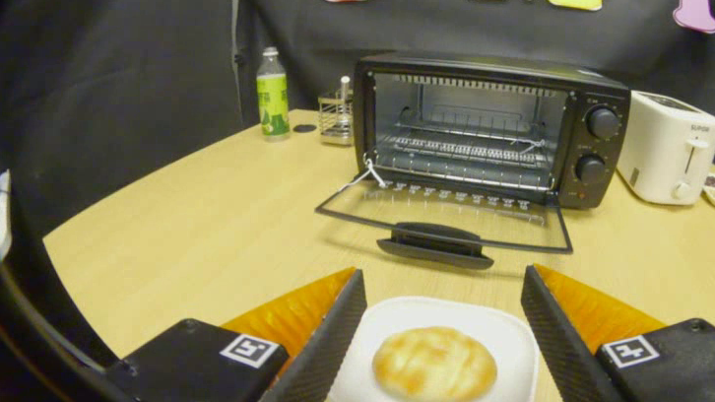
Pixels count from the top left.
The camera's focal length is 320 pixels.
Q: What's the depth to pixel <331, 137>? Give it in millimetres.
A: 608 mm
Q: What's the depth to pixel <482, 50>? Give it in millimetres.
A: 629 mm
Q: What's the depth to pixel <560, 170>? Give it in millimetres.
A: 321 mm
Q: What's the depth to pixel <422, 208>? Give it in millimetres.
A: 395 mm
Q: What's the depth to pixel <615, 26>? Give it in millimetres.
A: 460 mm
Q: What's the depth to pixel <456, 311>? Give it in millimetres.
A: 246 mm
